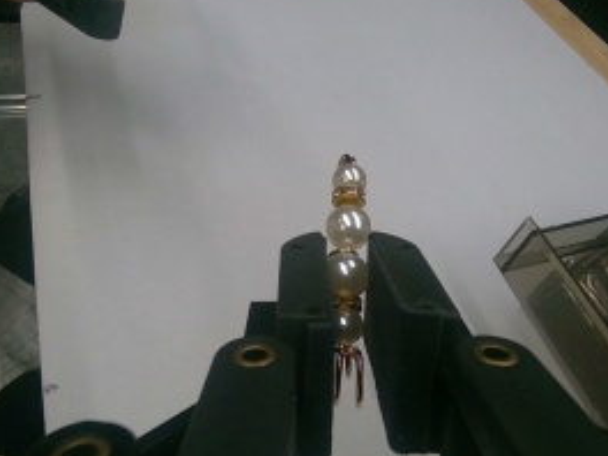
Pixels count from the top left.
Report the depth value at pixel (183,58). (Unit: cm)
~37.6 centimeters
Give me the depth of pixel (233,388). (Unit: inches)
~2.5 inches
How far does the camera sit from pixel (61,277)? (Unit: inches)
~9.7 inches
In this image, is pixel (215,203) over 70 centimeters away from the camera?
nope
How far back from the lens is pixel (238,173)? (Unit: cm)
~31.6 centimeters
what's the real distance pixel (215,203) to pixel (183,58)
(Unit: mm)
~143 millimeters
